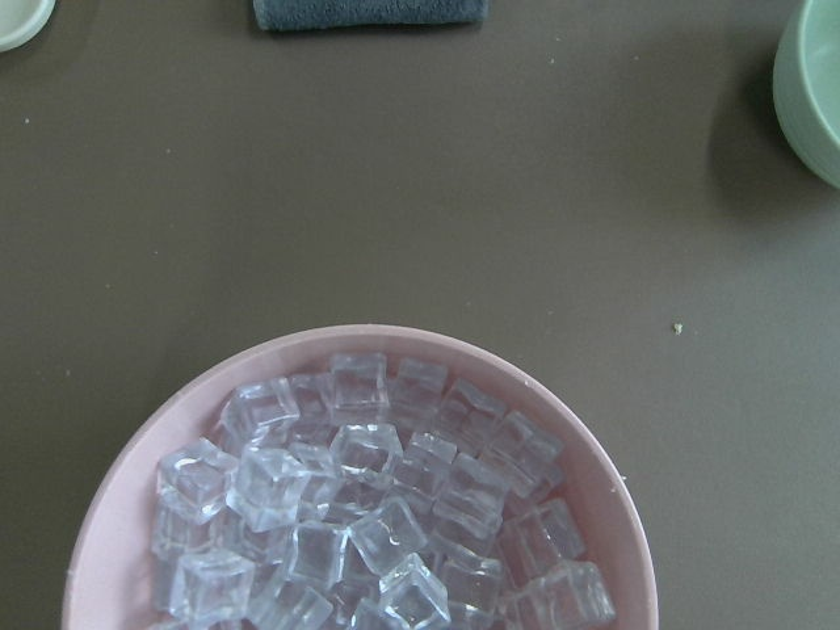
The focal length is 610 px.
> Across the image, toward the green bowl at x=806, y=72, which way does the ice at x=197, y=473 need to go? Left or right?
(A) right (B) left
A
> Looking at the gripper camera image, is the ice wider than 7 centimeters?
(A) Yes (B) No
B
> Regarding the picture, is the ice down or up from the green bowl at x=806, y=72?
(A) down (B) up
A
